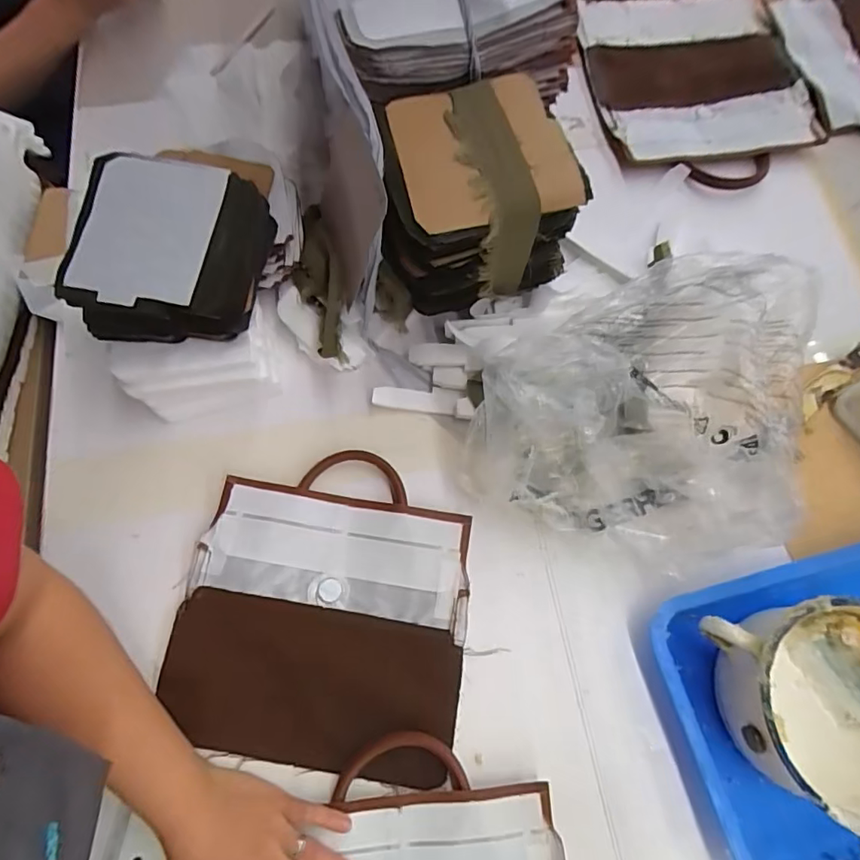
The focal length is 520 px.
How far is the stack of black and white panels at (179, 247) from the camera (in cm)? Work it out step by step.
Edges: (67, 247), (273, 247)
Actual size ≈ 18.1 cm
Size in the image = 273 - 67 = 206 px
Depth = focal length × actual size / size in the image = 520 × 18.1 / 206 = 45.7 cm
